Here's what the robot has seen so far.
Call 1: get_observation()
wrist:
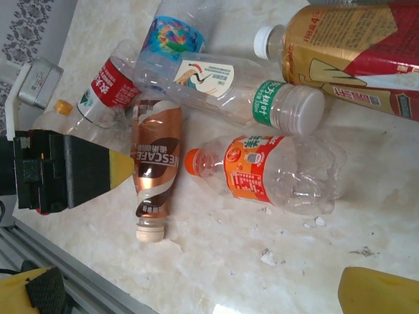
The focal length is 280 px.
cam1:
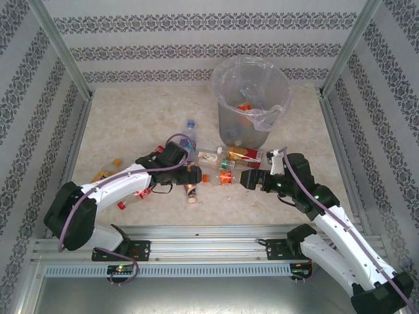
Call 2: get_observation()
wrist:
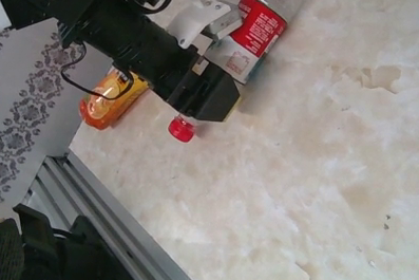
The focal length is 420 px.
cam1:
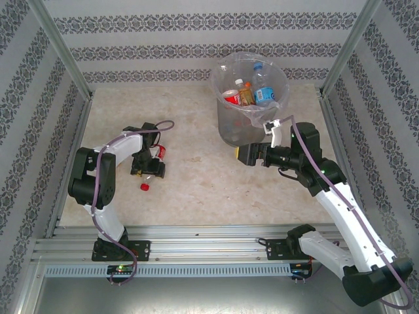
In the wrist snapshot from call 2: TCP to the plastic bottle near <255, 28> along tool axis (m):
0.384
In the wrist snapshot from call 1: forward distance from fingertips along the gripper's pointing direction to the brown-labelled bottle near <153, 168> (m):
0.216
